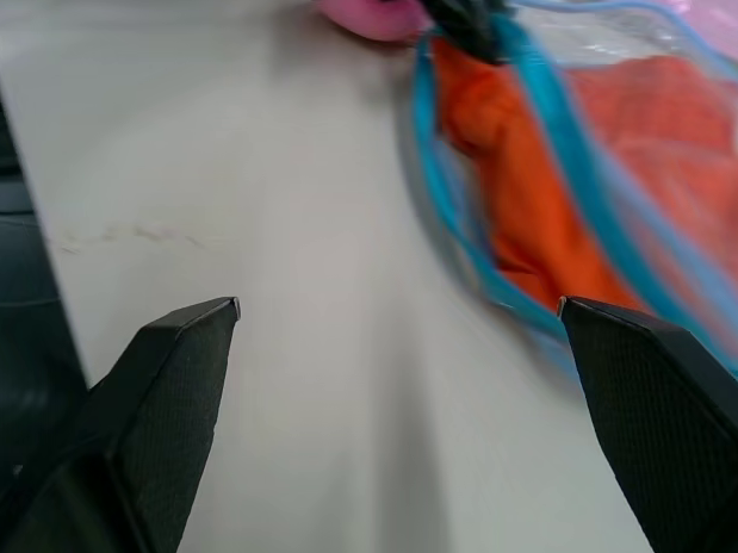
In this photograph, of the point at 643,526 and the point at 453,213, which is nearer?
the point at 643,526

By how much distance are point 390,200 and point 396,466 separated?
12.3cm

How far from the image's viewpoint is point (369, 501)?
0.456 feet

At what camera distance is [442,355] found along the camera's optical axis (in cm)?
17.5

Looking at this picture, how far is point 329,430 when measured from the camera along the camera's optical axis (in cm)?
15.0

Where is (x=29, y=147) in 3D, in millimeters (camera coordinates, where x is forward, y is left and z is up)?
(207, 153, 58)

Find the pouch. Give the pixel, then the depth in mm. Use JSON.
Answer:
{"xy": [545, 120], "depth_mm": 200}

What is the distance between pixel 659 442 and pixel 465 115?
186 mm

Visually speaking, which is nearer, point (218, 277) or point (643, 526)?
point (643, 526)

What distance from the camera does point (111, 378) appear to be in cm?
6.4

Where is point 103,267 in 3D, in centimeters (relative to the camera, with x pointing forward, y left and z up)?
(17.6, 10.1, 0.3)

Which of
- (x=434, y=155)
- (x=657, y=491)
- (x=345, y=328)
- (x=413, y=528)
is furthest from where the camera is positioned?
(x=434, y=155)

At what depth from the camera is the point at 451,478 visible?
0.147 metres

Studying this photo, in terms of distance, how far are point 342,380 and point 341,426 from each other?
0.016 metres

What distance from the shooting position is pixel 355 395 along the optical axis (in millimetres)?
160

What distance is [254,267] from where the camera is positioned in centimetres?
18.7

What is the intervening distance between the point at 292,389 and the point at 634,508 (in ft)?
0.350

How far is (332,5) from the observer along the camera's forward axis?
266mm
